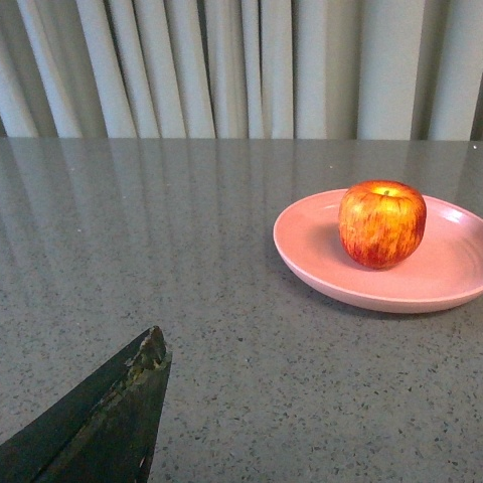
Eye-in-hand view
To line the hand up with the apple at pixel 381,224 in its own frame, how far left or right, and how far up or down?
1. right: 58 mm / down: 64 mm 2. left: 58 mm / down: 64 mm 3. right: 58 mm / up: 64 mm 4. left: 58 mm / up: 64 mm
1. right: 58 mm / down: 64 mm
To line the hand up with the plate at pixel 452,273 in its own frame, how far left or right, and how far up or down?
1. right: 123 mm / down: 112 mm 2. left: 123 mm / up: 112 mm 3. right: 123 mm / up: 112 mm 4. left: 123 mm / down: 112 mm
1. right: 123 mm / down: 112 mm
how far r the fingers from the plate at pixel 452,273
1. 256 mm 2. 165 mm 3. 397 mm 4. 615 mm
1. 256 mm
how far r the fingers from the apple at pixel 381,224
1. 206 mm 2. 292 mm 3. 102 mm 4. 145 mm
1. 206 mm
